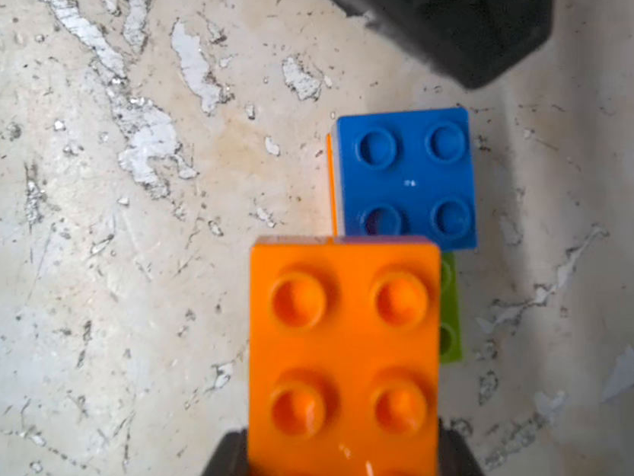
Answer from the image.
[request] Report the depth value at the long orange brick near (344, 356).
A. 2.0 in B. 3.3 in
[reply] B. 3.3 in
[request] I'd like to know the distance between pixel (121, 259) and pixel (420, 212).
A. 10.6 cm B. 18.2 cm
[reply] A. 10.6 cm
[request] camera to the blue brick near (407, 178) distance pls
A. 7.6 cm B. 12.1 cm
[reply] B. 12.1 cm
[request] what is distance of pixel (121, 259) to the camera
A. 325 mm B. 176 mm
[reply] B. 176 mm
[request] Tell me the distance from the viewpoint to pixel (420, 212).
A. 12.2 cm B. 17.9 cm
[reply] A. 12.2 cm
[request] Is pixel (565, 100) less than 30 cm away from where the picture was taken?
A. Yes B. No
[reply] A. Yes
